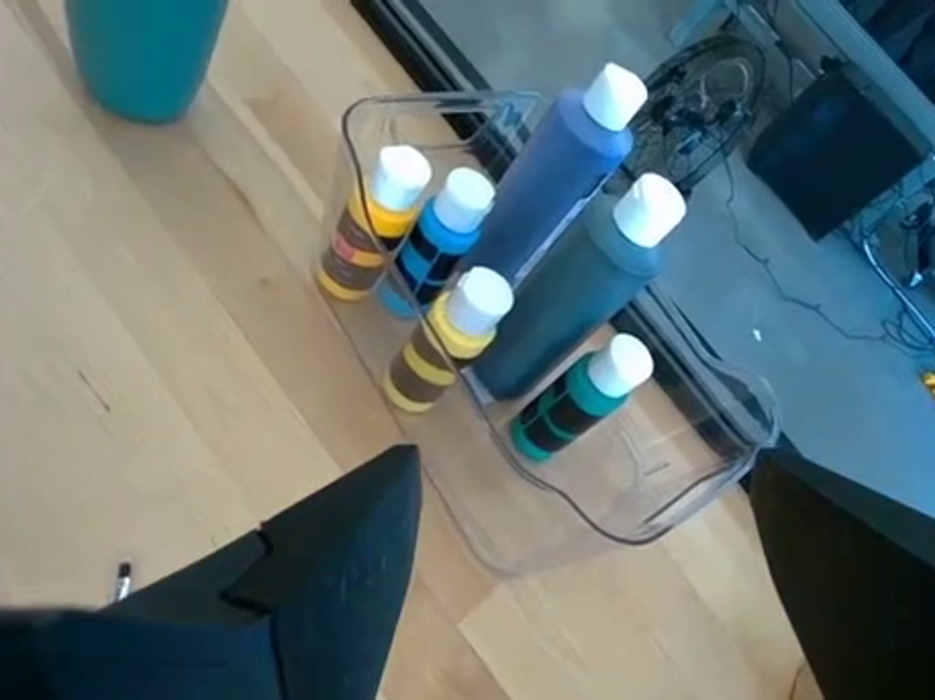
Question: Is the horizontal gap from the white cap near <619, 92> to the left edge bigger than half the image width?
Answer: Yes.

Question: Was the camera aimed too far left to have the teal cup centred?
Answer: No.

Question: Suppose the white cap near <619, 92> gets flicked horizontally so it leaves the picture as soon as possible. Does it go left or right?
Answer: Right.

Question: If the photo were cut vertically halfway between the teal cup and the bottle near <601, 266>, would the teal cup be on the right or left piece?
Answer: Left.

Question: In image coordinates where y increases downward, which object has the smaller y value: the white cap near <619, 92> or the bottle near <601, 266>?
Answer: The white cap.

